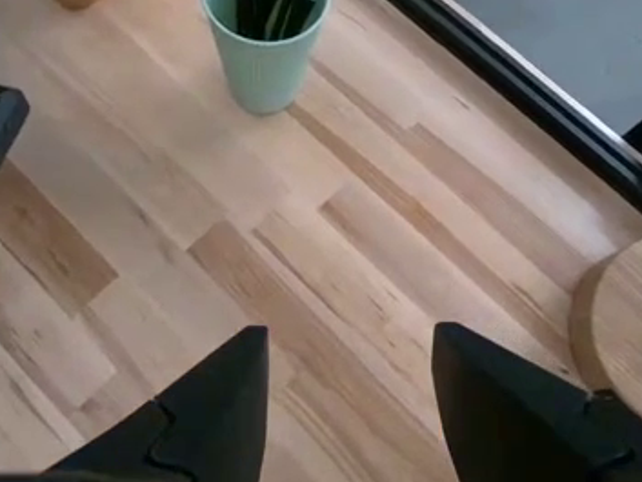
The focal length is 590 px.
Report the depth value at the spot at pixel (117, 166).
A. 0.194 m
B. 0.290 m
C. 0.436 m
D. 0.129 m
C. 0.436 m
What depth does the camera see the spot at pixel (466, 364) at?
A. 0.217 m
B. 0.138 m
C. 0.088 m
D. 0.056 m
C. 0.088 m
Say how far the spot at pixel (117, 166) is from the spot at pixel (397, 326).
A. 0.124 m
B. 0.238 m
B. 0.238 m
Compute the norm of the vector from the spot at pixel (570, 75) to the spot at pixel (562, 350).
A. 8.733 m
B. 2.494 m
C. 4.667 m
D. 1.333 m
D. 1.333 m
